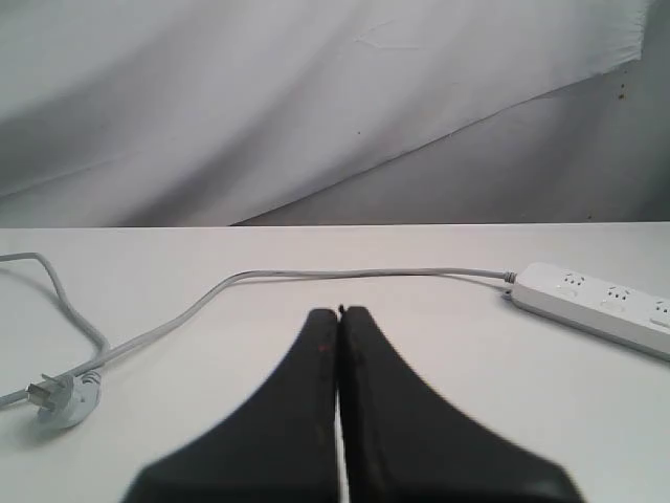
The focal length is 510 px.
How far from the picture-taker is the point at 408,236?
706 millimetres

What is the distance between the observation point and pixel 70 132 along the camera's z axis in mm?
861

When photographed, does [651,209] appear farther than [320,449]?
Yes

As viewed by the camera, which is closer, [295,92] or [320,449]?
[320,449]

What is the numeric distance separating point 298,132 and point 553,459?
0.69 meters

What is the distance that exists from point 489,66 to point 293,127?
377 millimetres

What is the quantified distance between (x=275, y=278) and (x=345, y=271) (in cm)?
8.2

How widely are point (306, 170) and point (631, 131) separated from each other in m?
0.66

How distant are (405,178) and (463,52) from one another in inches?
9.76

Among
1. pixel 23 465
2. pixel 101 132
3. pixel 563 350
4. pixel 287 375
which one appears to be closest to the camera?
pixel 287 375

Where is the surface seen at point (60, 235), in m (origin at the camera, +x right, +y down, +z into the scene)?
(-0.349, 0.009, 0.664)

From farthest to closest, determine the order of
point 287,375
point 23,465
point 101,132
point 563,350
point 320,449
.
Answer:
point 101,132, point 563,350, point 23,465, point 287,375, point 320,449

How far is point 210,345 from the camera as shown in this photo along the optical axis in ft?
1.55

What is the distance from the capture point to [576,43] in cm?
96.0

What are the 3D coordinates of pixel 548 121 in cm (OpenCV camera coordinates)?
(41.9, -20.9, 101.4)

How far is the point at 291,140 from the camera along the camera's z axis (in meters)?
0.93

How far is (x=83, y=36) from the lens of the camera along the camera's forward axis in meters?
0.82

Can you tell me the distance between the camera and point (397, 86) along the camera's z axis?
0.93 m

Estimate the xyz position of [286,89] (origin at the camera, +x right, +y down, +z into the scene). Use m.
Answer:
(-0.081, -0.240, 0.895)

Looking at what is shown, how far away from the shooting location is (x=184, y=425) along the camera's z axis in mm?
387

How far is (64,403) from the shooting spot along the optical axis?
14.67 inches

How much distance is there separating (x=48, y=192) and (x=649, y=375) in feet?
2.94

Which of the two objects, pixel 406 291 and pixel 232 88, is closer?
pixel 406 291
